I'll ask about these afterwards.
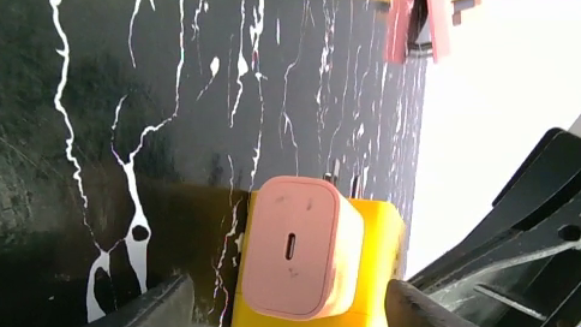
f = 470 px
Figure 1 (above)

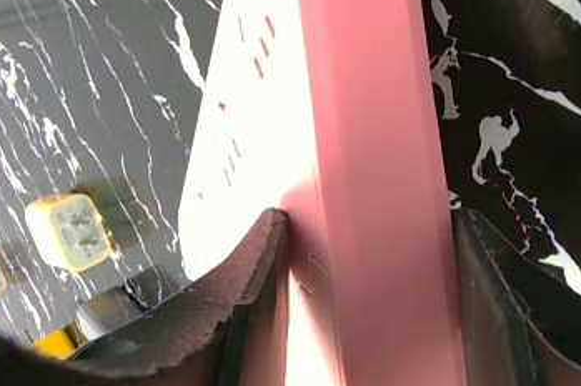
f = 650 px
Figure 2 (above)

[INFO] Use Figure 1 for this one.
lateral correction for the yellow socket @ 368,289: right by 2.9 cm
